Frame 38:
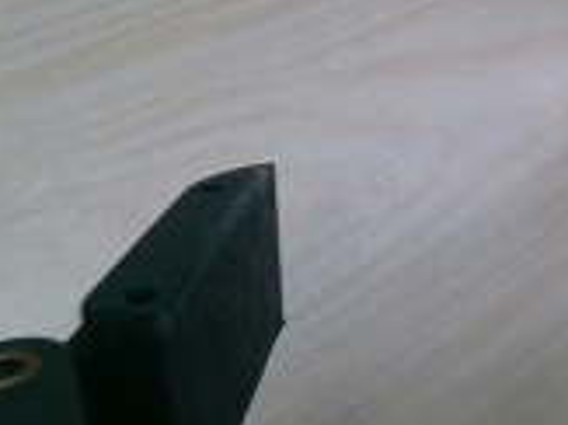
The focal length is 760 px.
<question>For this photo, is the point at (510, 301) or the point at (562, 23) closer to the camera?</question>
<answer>point at (510, 301)</answer>
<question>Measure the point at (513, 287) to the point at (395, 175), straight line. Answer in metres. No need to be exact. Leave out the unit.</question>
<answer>0.03</answer>
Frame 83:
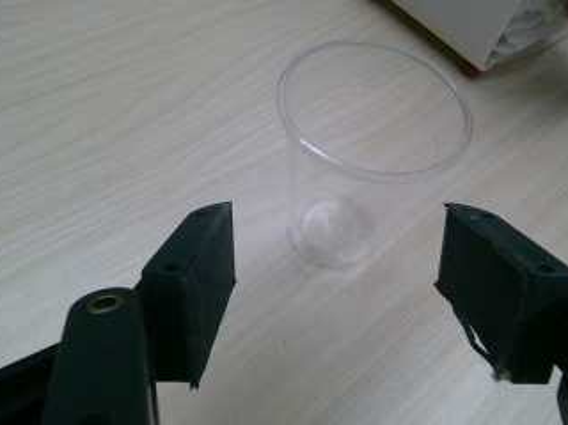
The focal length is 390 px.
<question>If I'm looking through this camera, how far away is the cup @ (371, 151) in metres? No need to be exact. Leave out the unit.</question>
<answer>0.20</answer>
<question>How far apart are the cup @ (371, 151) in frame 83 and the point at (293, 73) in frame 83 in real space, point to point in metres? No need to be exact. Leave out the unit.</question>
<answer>0.07</answer>
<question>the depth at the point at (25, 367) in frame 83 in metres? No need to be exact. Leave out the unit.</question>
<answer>0.06</answer>
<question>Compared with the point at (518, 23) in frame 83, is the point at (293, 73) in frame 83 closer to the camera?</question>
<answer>yes</answer>
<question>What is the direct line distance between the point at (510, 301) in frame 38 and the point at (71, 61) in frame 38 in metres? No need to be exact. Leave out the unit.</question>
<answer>0.10</answer>
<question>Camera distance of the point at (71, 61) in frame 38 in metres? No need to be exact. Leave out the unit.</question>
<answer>0.16</answer>
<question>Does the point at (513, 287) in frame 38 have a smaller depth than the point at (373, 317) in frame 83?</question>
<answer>yes</answer>
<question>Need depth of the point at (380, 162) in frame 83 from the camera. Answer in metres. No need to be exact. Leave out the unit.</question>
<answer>0.20</answer>
